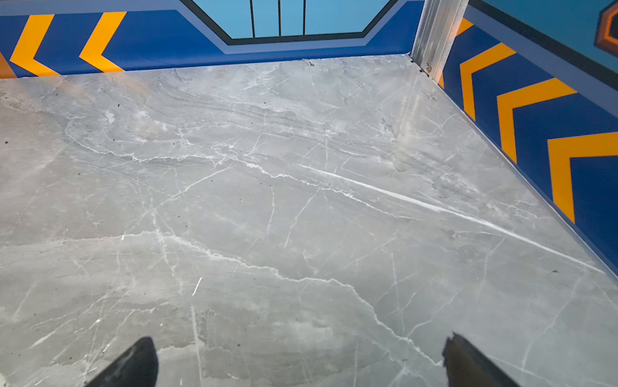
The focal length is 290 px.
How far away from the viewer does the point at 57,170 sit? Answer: It's 0.248 m away.
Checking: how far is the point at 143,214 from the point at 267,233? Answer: 0.098 m
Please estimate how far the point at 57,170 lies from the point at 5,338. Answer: 0.138 m
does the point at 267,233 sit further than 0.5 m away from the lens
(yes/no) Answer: no
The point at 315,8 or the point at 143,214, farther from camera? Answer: The farther one is the point at 315,8.
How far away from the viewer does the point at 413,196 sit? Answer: Close to 0.245 m.
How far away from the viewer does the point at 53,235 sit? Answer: Roughly 0.206 m.
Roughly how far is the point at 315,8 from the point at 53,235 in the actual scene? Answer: Straight line: 0.384 m.
